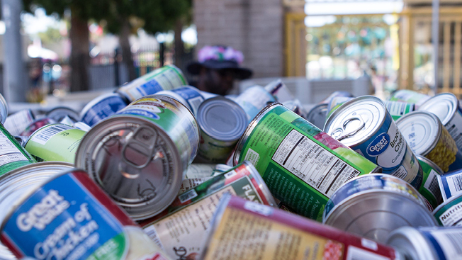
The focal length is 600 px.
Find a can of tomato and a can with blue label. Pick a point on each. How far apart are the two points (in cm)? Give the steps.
Can of tomato: at (298, 159), depth ≈ 50.6 cm
Can with blue label: at (374, 137), depth ≈ 53.2 cm
Gap in the image plane ≈ 7.0 cm
Depth gap = 53.2 − 50.6 = 2.6 cm
Total distance = √(gap in the image plane² + depth gap²) = √(7.0² + 2.6²) = 7.5 cm
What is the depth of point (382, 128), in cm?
53.6
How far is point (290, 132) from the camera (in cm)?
51.9
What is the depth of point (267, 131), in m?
0.529
